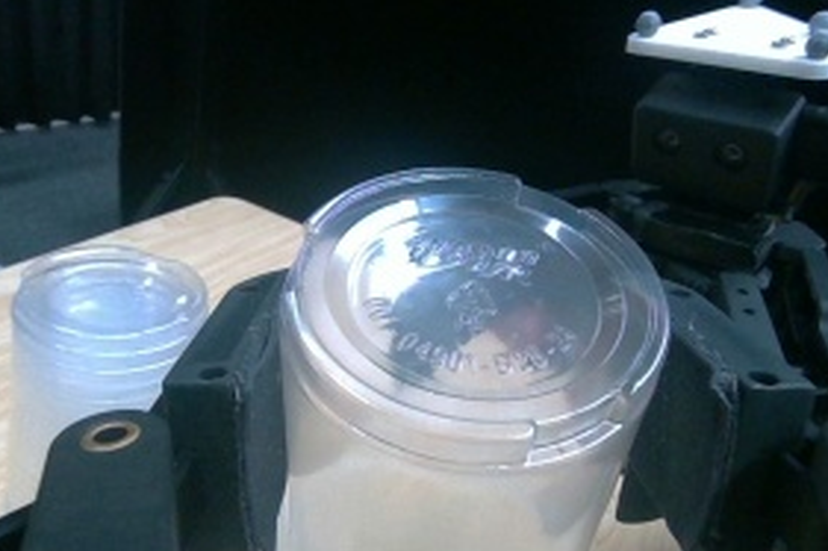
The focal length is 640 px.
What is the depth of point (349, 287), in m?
0.09
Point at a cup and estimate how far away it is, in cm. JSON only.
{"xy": [472, 302], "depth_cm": 8.7}
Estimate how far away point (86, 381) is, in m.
0.16
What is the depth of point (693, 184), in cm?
20.7
